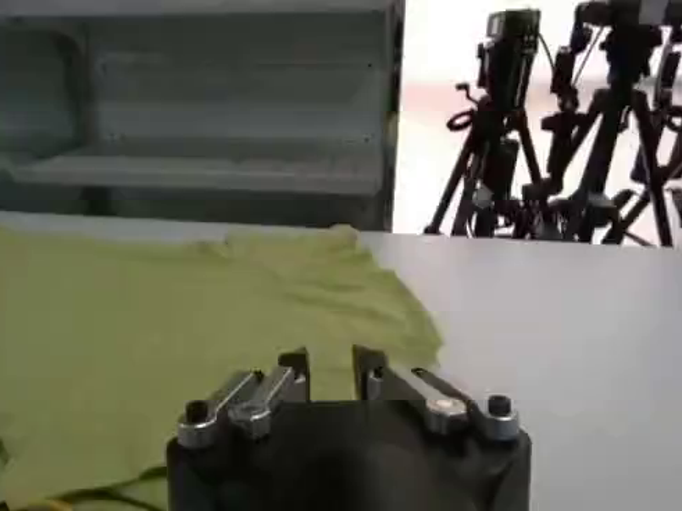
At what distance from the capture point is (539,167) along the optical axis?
1.111 metres

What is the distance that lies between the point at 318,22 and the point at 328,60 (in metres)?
0.095

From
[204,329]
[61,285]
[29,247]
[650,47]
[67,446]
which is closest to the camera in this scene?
[67,446]

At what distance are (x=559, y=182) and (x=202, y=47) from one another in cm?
100.1

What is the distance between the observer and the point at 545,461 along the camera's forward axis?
24.4 centimetres

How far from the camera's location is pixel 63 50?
4.144ft

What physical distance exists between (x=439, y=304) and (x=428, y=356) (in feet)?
0.266

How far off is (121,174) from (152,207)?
1.264 ft

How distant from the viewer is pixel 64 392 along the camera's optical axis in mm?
282

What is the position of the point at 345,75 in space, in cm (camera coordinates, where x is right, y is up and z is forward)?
(1.0, 49.0, 126.5)

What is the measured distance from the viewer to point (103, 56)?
131.8 centimetres

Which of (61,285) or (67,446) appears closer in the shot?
(67,446)

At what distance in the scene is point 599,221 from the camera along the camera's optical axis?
3.718 feet

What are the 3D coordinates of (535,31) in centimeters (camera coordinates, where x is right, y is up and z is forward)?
(36.7, 42.3, 88.7)

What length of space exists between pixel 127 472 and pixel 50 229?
422 mm

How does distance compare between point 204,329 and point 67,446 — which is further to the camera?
point 204,329

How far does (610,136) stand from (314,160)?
0.684 metres

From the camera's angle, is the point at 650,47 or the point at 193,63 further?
the point at 193,63

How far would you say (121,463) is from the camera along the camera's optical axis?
0.234 meters

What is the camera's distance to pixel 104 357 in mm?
316

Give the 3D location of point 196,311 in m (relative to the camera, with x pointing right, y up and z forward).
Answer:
(-0.119, -0.046, 0.373)

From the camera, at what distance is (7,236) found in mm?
515

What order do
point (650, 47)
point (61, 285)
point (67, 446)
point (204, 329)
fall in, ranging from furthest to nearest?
point (650, 47)
point (61, 285)
point (204, 329)
point (67, 446)
